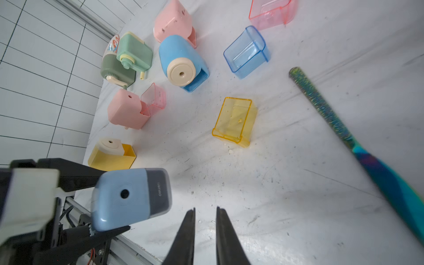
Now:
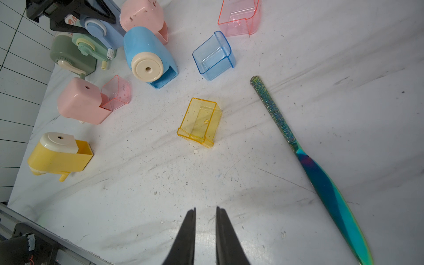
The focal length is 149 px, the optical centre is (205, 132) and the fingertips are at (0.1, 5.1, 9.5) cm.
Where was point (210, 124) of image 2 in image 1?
[245, 123]
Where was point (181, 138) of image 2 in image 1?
[216, 138]
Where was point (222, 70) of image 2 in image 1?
[256, 65]
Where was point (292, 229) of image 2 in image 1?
[352, 240]
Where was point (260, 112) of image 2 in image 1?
[302, 106]
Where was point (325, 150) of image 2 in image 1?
[395, 147]
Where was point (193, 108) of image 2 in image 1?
[226, 107]
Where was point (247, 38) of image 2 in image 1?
[282, 28]
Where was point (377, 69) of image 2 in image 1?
out of view
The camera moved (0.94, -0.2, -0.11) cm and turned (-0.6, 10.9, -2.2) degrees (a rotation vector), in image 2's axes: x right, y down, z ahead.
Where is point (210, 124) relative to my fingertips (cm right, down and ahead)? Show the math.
Match in image 1: (245, 123)
Lens distortion: small
Corrected for the turn = (245, 123) rotated by (0.6, -10.9, 2.2) degrees = (216, 123)
Disparity in x = 216 − 210 = 6 px, too small to triangulate
Depth by eye ≈ 20.5 cm
Right of the camera = (x − centre x) × depth / focal length = (210 − 205) × 20.5 / 149 = 0.7 cm
Down from the camera = (y − centre y) × depth / focal length = (124 − 132) × 20.5 / 149 = -1.1 cm
From the fingertips = (right, down, depth) − fingertips = (0.7, -1.1, 20.5) − (0.1, 5.1, 9.5) = (0.6, -6.2, 11.0) cm
Between the fingers? no
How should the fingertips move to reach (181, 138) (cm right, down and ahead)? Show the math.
Match in image 1: (216, 138)
Lens distortion: small
Corrected for the turn = (216, 138) rotated by (0.6, -10.9, 2.2) degrees = (187, 136)
Disparity in x = 187 − 181 = 6 px, too small to triangulate
Depth by eye ≈ 25.4 cm
Right of the camera = (x − centre x) × depth / focal length = (181 − 205) × 25.4 / 149 = -4.1 cm
Down from the camera = (y − centre y) × depth / focal length = (138 − 132) × 25.4 / 149 = 1.0 cm
From the fingertips = (right, down, depth) − fingertips = (-4.1, 1.0, 25.4) − (0.1, 5.1, 9.5) = (-4.2, -4.1, 15.9) cm
Between the fingers? no
